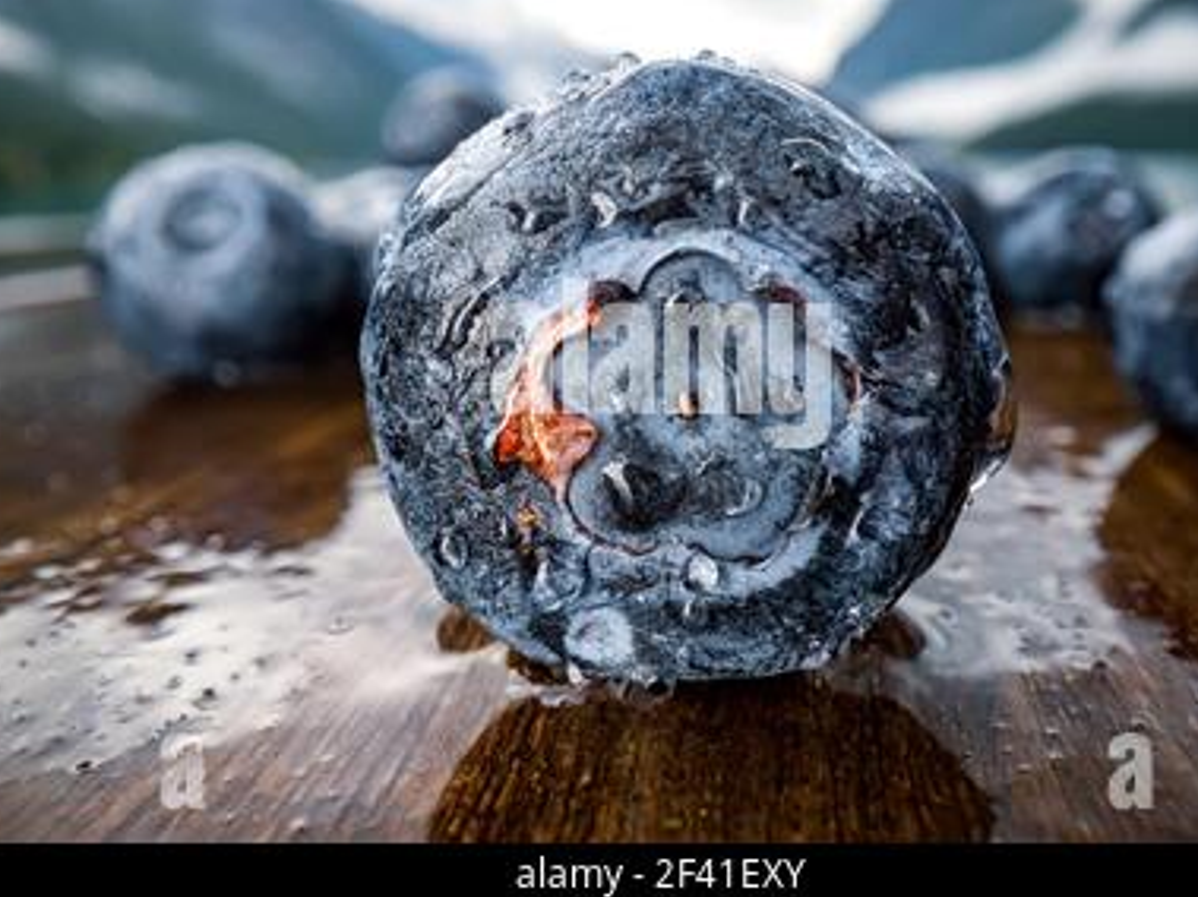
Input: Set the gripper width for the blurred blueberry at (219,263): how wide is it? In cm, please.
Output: In reality, the blurred blueberry at (219,263) is 1.5 centimeters wide.
